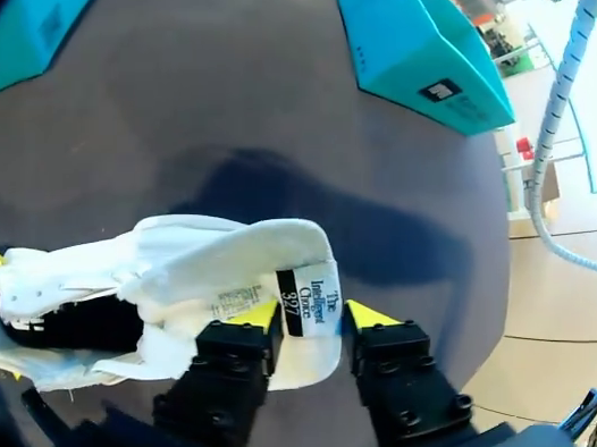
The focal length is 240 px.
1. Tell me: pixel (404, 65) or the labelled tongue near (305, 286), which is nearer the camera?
the labelled tongue near (305, 286)
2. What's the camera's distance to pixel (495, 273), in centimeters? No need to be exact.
48 cm
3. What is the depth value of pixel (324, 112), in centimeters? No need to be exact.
25 cm
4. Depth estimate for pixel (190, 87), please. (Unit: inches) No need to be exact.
7 in
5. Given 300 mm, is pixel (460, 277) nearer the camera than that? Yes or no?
no
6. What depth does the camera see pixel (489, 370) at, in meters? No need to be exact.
1.27 m
